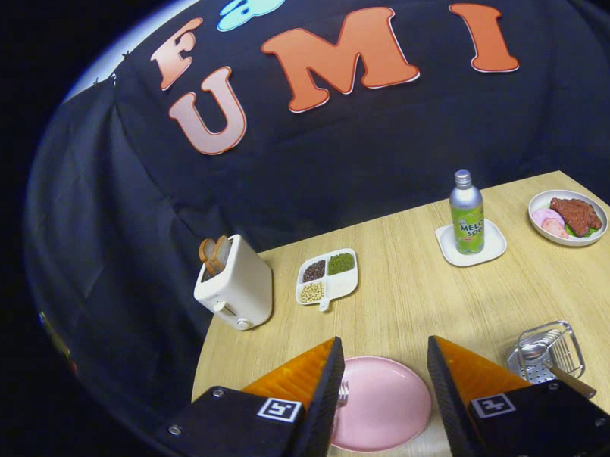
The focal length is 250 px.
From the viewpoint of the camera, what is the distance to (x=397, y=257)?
50.5 centimetres

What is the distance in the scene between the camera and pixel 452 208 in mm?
371

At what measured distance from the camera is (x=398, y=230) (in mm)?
576

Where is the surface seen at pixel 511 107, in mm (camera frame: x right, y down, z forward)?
(507, -398, 414)

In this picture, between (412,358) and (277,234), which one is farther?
(277,234)

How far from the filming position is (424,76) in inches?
17.48

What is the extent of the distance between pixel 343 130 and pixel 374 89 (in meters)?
0.149

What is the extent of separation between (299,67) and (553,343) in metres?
0.821

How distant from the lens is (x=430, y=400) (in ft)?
0.740

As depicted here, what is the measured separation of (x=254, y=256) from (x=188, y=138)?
510 millimetres

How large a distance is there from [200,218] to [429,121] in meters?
0.871

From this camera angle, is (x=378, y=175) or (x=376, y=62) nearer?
(x=376, y=62)

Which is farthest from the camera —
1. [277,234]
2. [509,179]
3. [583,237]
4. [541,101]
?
[277,234]

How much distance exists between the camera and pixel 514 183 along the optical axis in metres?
0.493

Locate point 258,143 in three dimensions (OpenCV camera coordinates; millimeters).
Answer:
(-149, -278, 681)

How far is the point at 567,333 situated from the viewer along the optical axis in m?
0.173

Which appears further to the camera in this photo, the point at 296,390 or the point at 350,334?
the point at 350,334

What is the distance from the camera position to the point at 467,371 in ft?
0.240

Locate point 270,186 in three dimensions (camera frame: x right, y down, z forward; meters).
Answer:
(-0.113, -0.150, 0.776)

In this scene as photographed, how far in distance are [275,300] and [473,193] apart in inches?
20.06

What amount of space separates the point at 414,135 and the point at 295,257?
0.493m

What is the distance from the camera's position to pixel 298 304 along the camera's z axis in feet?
1.759

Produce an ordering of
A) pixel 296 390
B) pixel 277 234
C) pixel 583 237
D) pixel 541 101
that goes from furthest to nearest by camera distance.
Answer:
pixel 277 234
pixel 541 101
pixel 583 237
pixel 296 390
